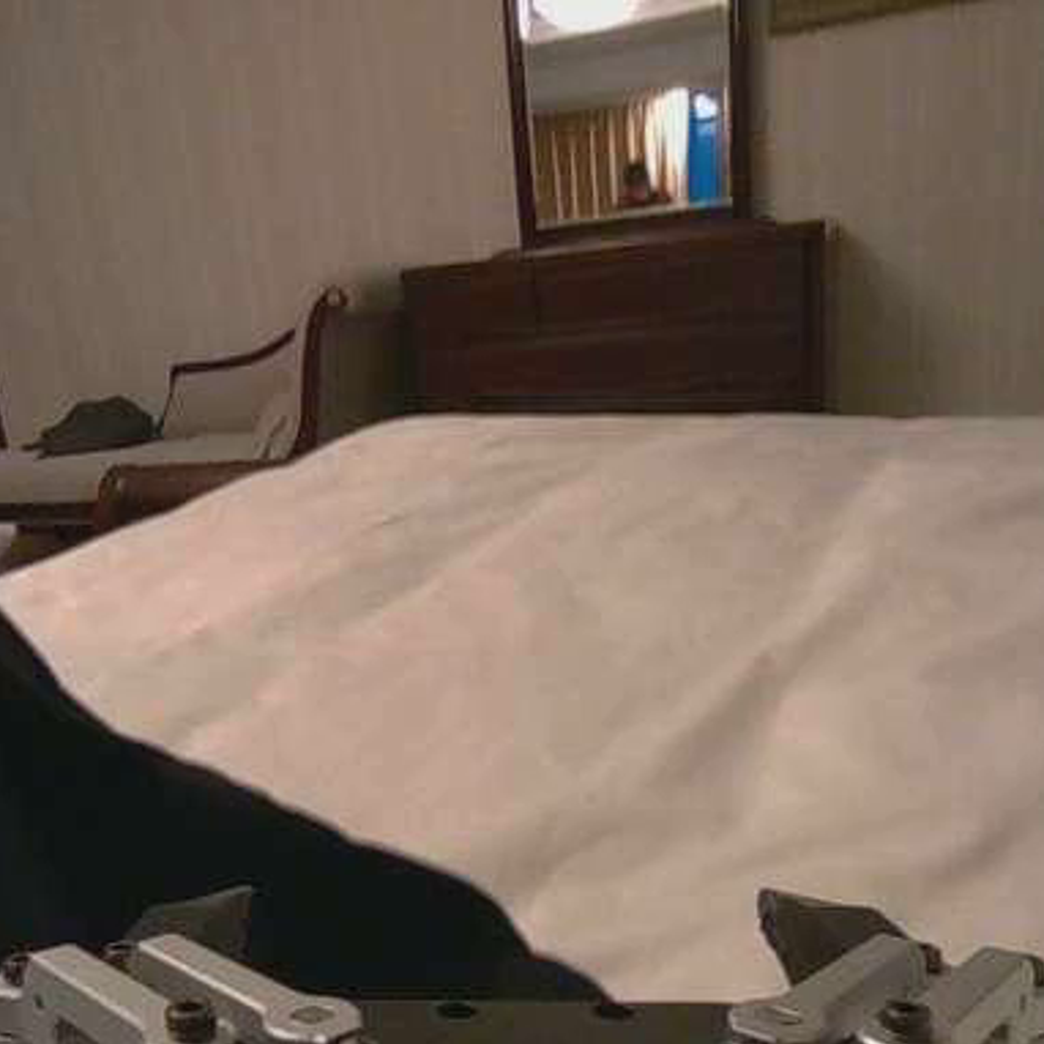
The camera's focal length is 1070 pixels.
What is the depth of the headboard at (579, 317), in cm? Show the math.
Physical span ≈ 110.4 cm
Edges: (408, 317), (821, 317)
Apparent span = 821 - 408 = 413 px
Depth = focal length · physical span / apparent span = 1070 · 110.4 / 413 = 286.0 cm
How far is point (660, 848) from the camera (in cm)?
41.6
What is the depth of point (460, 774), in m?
0.489
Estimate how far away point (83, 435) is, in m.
3.675
